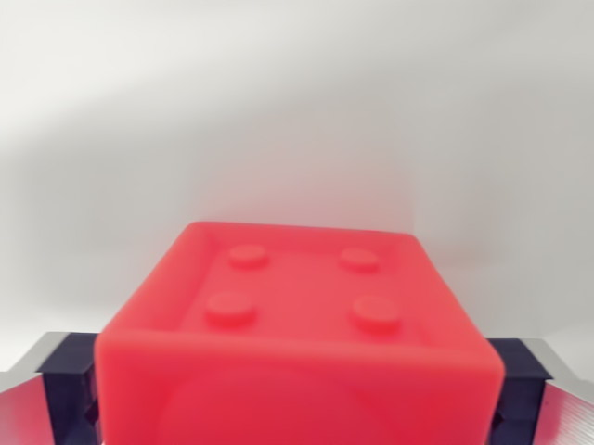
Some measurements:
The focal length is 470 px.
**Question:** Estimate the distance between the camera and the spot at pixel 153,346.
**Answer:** 65 millimeters

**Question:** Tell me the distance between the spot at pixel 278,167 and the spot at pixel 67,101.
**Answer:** 49 millimeters

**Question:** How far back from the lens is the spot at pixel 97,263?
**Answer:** 117 millimeters

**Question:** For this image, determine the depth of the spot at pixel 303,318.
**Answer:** 73 millimeters

